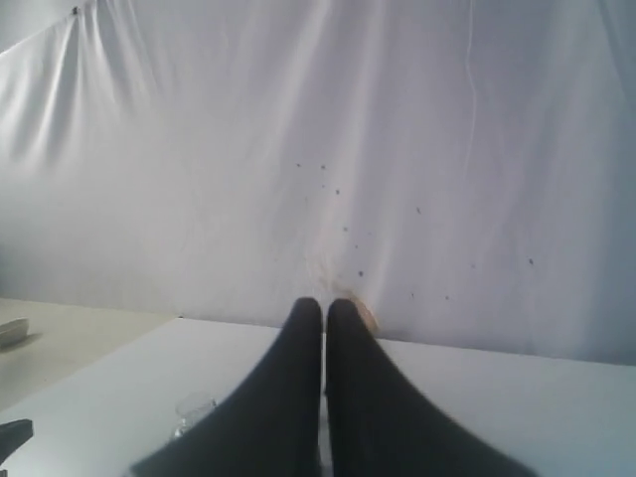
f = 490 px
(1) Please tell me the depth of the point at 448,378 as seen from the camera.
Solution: 80.5 cm
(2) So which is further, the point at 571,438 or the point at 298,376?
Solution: the point at 571,438
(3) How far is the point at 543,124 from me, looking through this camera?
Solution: 74.1 cm
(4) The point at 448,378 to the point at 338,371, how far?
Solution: 78.4 cm
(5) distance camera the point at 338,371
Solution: 8.8 cm
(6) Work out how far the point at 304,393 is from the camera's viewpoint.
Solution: 7.8 cm
